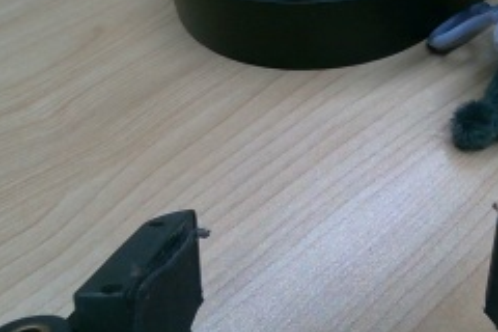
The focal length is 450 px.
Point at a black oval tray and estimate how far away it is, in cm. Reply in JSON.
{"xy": [314, 17], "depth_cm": 17.8}
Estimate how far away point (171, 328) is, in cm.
8.2
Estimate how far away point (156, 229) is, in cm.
8.9
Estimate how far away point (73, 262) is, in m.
0.147
